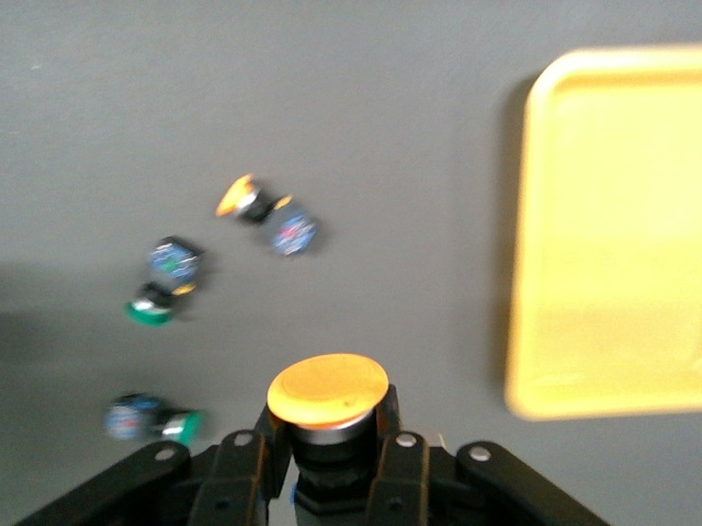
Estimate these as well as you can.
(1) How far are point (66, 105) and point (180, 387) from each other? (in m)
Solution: 0.281 m.
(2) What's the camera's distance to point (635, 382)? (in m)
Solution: 0.440 m.
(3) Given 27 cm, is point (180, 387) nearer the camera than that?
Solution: No.
